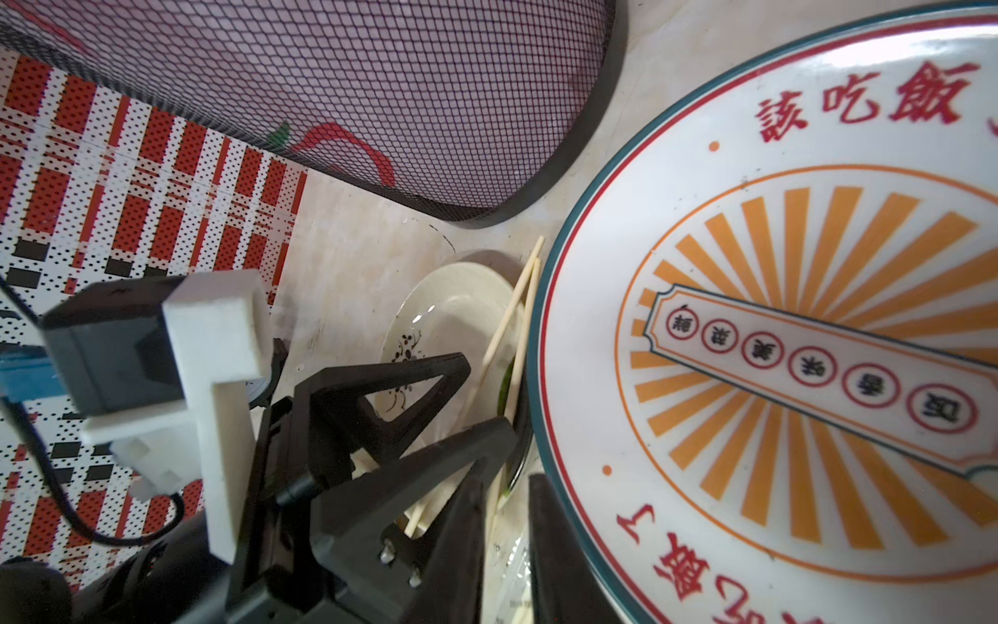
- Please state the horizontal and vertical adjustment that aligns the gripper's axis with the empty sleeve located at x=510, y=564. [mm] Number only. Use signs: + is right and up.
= [3, -108]
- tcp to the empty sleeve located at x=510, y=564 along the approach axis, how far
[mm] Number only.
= 46
